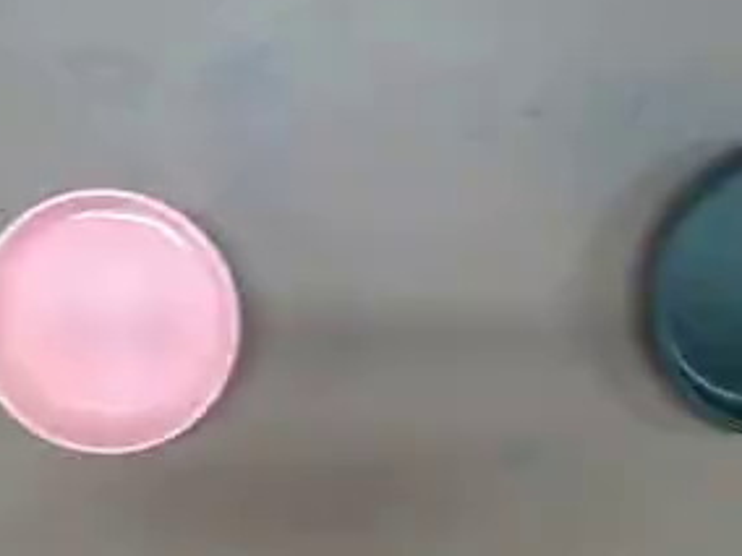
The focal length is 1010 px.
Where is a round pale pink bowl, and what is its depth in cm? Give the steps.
Position in the image: (105, 322)
Opposite edges: (105, 189), (105, 452)
Size in the image = 452 − 189 = 263 px
Actual size ≈ 13.5 cm
Depth = focal length × actual size / size in the image = 1010 × 13.5 / 263 = 51.8 cm
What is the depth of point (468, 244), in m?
0.552
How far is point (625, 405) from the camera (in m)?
0.569
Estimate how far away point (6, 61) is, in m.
0.535
